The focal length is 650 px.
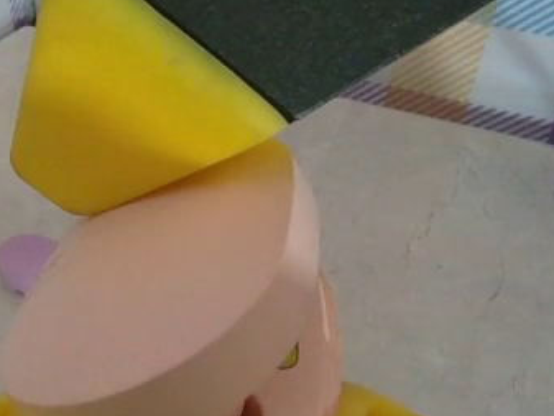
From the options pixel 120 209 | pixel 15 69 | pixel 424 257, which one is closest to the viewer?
pixel 120 209

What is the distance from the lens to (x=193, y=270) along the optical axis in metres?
0.067

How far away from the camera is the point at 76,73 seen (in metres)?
0.073

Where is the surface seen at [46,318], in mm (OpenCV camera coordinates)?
(-27, 13, 72)

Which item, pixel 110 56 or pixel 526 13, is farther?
pixel 526 13

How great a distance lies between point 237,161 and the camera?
8.2 centimetres

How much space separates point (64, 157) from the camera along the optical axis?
0.272 ft

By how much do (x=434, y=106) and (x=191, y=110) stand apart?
2.340 feet

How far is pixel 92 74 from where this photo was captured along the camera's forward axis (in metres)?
0.073

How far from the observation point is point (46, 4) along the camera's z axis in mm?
69

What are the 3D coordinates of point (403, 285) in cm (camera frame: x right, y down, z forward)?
(8.8, 5.5, 47.9)

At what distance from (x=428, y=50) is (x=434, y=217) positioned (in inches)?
9.98

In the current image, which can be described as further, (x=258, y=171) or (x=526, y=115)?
(x=526, y=115)

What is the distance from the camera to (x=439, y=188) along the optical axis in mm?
582

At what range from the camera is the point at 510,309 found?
47.1 cm

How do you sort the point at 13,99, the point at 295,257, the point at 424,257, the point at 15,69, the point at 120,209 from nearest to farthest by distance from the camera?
the point at 295,257
the point at 120,209
the point at 424,257
the point at 13,99
the point at 15,69

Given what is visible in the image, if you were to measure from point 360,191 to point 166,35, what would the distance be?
1.649ft

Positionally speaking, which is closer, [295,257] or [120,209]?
[295,257]

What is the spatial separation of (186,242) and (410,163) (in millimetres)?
552

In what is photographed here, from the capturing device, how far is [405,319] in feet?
1.485

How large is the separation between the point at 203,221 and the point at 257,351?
0.019 metres

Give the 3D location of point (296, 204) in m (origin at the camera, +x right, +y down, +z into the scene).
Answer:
(0.002, 0.000, 0.069)

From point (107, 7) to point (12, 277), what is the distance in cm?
39.0
